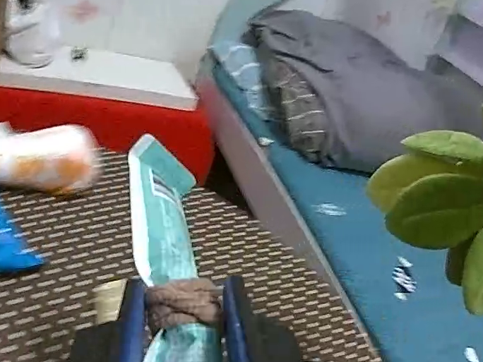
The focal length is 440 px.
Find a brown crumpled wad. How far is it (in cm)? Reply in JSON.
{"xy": [182, 305], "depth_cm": 11.6}
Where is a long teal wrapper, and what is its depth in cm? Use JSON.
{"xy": [169, 235], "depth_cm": 14.3}
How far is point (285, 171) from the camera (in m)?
1.127
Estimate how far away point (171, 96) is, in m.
1.369
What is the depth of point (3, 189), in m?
0.341
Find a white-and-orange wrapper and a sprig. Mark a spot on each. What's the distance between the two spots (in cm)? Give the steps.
White-and-orange wrapper: at (25, 159), depth ≈ 32.4 cm
Sprig: at (451, 198), depth ≈ 17.6 cm
Difference in the image plane ≈ 25.0 cm
Depth difference = 32.4 - 17.6 = 14.8 cm
Distance = sqrt(difference in the image plane^2 + depth difference^2) = sqrt(25.0^2 + 14.8^2) = 29.1 cm
